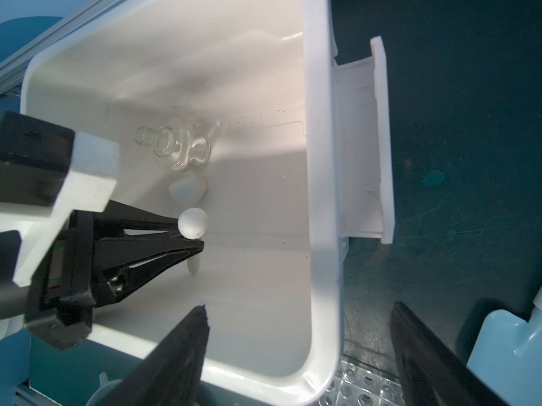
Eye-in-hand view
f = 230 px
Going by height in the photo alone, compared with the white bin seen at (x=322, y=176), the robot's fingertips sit lower.
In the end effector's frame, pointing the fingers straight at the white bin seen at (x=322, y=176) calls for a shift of 1.4 centimeters to the right and 4.5 centimeters up.
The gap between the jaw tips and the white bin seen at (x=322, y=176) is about 5.7 centimeters.
